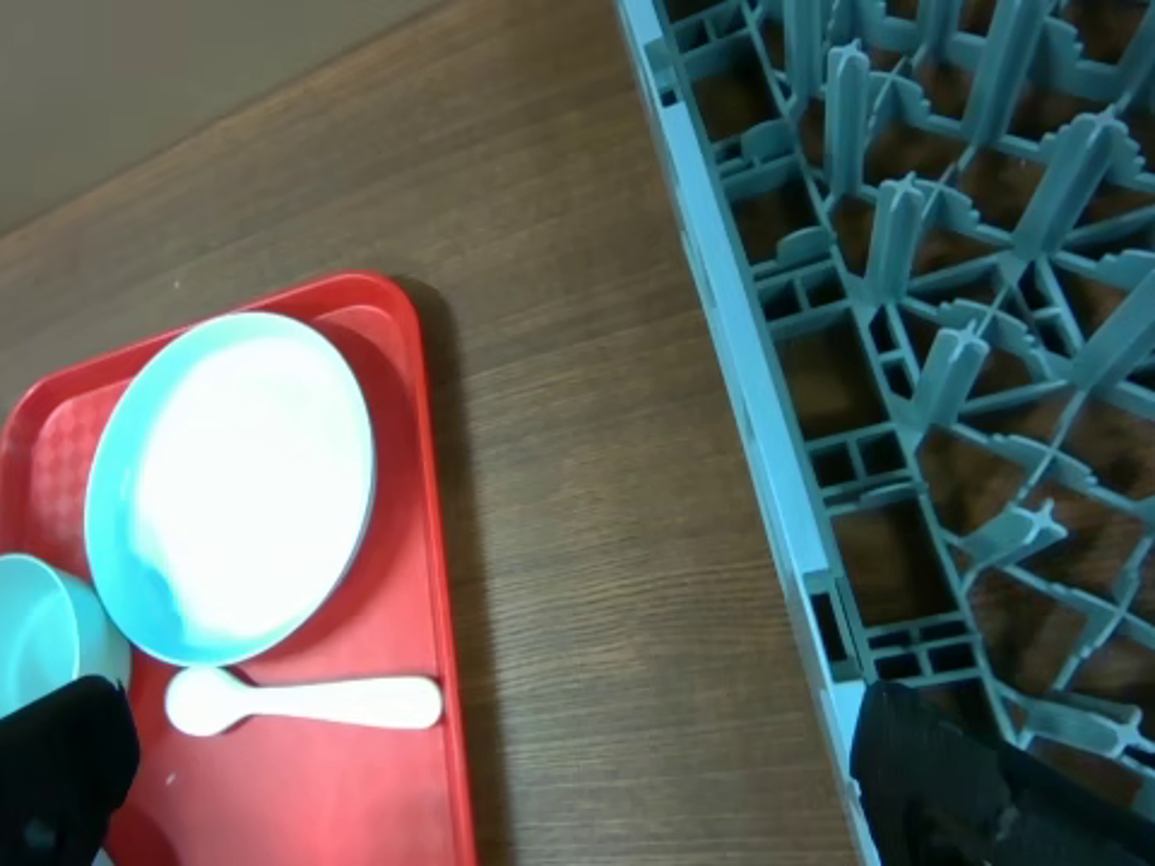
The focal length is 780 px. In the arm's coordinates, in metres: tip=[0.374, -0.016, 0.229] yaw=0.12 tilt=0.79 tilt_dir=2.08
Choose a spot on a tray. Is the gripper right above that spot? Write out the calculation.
Tray: pixel (285, 792)
Going straight down, the gripper lands at: (708, 678)
Error right in the image ≈ -0.197 m
Error up in the image ≈ -0.053 m
Image right, in the arm's axes = (cos(yaw), sin(yaw)) = (cos(0.12), sin(0.12)) = (0.993, 0.120)
Image up, in the arm's axes = (-sin(yaw), cos(yaw)) = (-0.120, 0.993)
Move = error right × image right + error up × image up = -0.197 × (0.993, 0.120) + (-0.053) × (-0.120, 0.993) = (-0.189, -0.076) m
Goal = tip + move = (0.374, -0.016) + (-0.189, -0.076) = (0.185, -0.092) m
Distance to move = √((-0.189)² + (-0.076)²) = 0.204 m
Lined up (within 0.02 m)? 0.204 ≥ 0.02, so no
